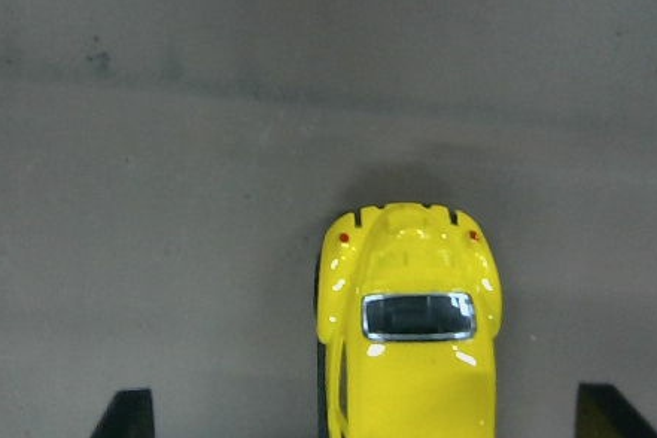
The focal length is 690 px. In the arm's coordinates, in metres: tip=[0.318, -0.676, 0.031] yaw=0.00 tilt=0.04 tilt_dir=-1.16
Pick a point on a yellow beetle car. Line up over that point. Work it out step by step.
Yellow beetle car: at (410, 392)
Where the gripper would land: (362, 407)
Offset right in the image ≈ 0.011 m
Offset up in the image ≈ 0.005 m
Image right, in the arm's axes = (cos(yaw), sin(yaw)) = (cos(0.00), sin(0.00)) = (1.000, 0.000)
Image up, in the arm's axes = (-sin(yaw), cos(yaw)) = (0.000, 1.000)
Move = offset right × image right + offset up × image up = 0.011 × (1.000, 0.000) + 0.005 × (0.000, 1.000) = (0.011, 0.005) m
New position = tip + move = (0.318, -0.676) + (0.011, 0.005) = (0.329, -0.671) m
Distance to move = √(0.011² + 0.005²) = 0.012 m
Lined up to begin with (within 0.02 m)? 0.012 < 0.02, so yes
